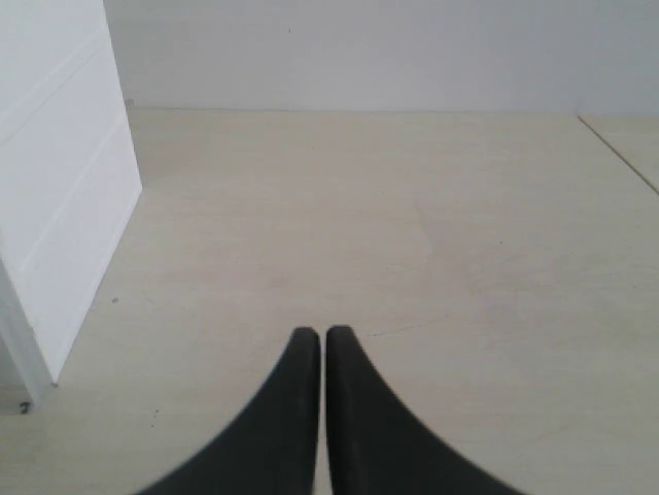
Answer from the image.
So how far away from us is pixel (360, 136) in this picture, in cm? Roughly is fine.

62 centimetres.

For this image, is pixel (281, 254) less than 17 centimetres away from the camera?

No.

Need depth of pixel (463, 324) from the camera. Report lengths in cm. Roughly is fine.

36 centimetres.

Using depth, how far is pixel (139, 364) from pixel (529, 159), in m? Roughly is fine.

0.46 metres.

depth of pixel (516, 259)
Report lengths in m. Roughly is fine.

0.43 metres.

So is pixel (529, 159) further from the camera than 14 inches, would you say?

Yes.

